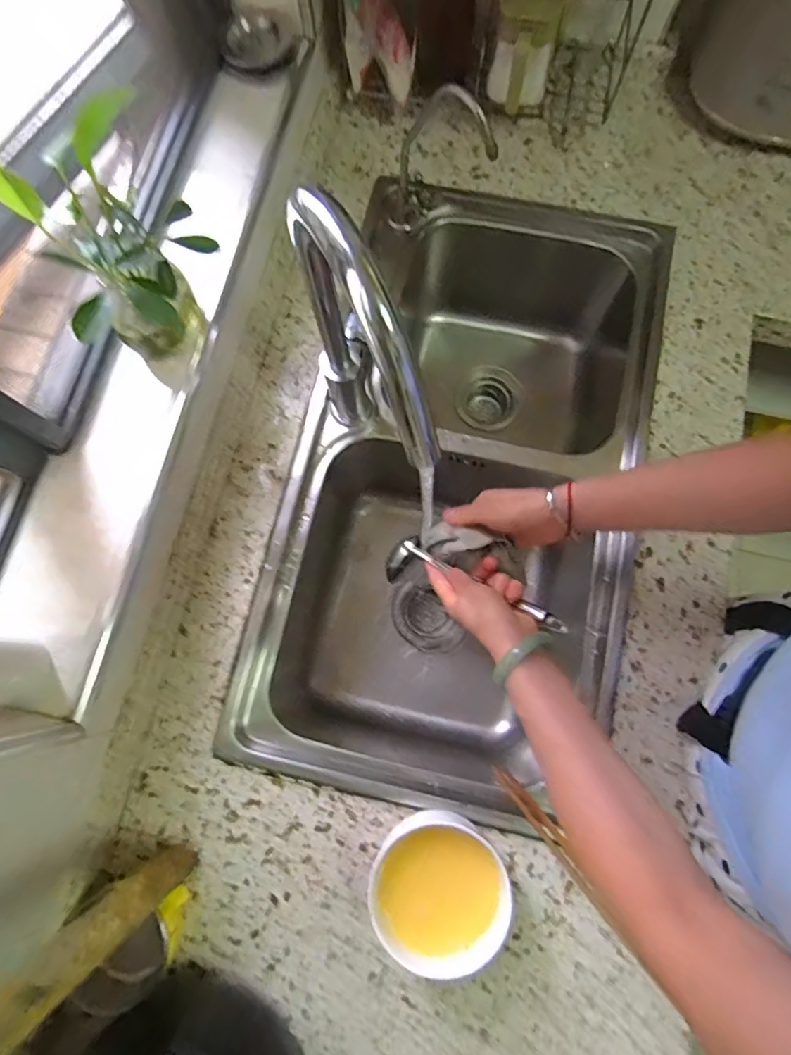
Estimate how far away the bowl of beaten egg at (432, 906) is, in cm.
49.7
